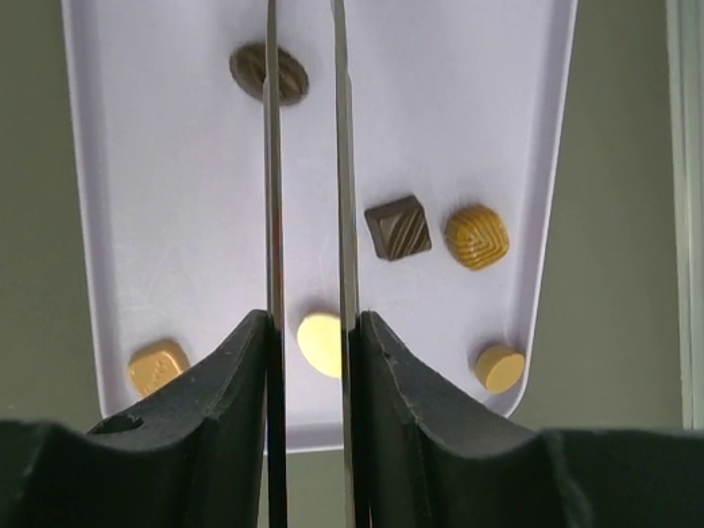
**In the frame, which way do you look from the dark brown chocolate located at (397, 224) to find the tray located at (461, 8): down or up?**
up

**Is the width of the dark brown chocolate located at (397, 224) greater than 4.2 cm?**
no

